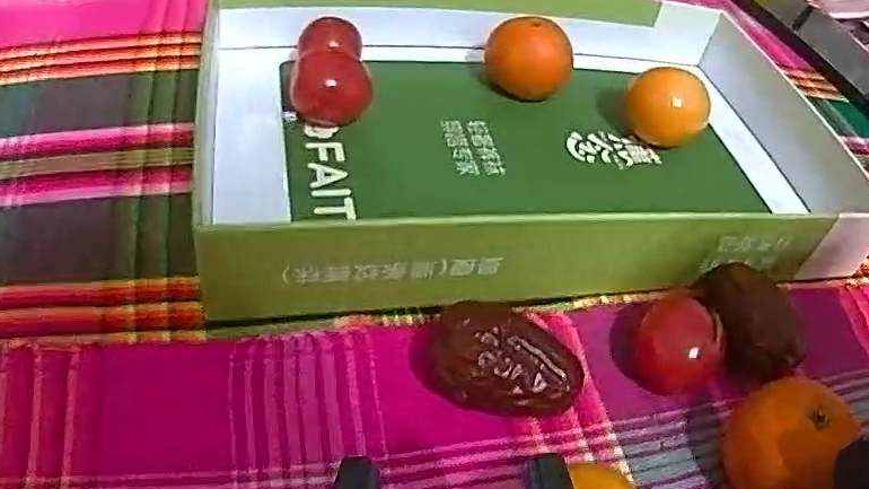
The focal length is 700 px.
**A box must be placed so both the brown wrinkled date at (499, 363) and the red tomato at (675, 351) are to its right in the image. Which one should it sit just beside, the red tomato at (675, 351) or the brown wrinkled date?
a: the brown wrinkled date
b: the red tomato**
a: the brown wrinkled date

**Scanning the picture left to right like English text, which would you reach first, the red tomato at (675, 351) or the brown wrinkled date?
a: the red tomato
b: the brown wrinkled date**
b: the brown wrinkled date

